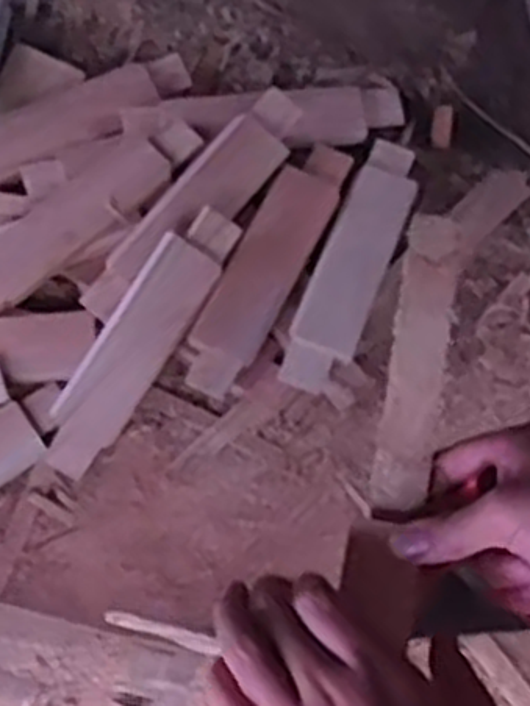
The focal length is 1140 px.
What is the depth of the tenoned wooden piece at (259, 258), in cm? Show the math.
Edge pixels: (330, 148), (197, 391)
Actual span ≈ 33.6 cm
Apparent span = √((330 - 197)² + (391 - 148)²) = 277 px
Distance from the camera = focal length · actual span / apparent span = 1140 · 33.6 / 277 = 138.3 cm
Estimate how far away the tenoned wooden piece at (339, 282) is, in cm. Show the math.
Edge pixels: (398, 146), (301, 389)
Actual span ≈ 32.2 cm
Apparent span = √((398 - 301)² + (389 - 146)²) = 262 px
Distance from the camera = focal length · actual span / apparent span = 1140 · 32.2 / 262 = 140.1 cm
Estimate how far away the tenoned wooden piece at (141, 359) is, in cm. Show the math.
Edge pixels: (221, 214), (53, 469)
Actual span ≈ 36.6 cm
Apparent span = √((221 - 53)² + (469 - 214)²) = 305 px
Distance from the camera = focal length · actual span / apparent span = 1140 · 36.6 / 305 = 136.8 cm
